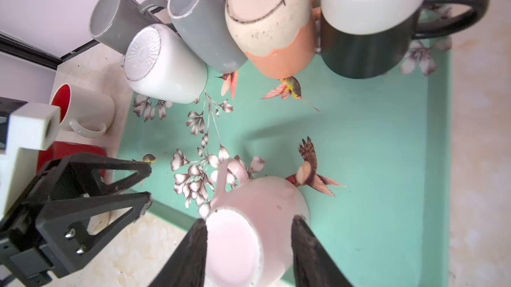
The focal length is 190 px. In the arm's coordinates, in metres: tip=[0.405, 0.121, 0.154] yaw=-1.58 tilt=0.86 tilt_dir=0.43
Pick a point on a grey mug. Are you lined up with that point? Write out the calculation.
Grey mug: at (195, 1)
Going straight down, the gripper lands at: (292, 209)
Error right in the image ≈ -0.078 m
Error up in the image ≈ 0.195 m
Image right, in the arm's axes = (cos(yaw), sin(yaw)) = (cos(-1.58), sin(-1.58)) = (-0.009, -1.000)
Image up, in the arm's axes = (-sin(yaw), cos(yaw)) = (1.000, -0.009)
Move = error right × image right + error up × image up = -0.078 × (-0.009, -1.000) + 0.195 × (1.000, -0.009) = (0.196, 0.076) m
New position = tip + move = (0.405, 0.121) + (0.196, 0.076) = (0.601, 0.197) m
Distance to move = √(0.196² + 0.076²) = 0.210 m
Lined up (within 0.02 m)? 0.210 ≥ 0.02, so no
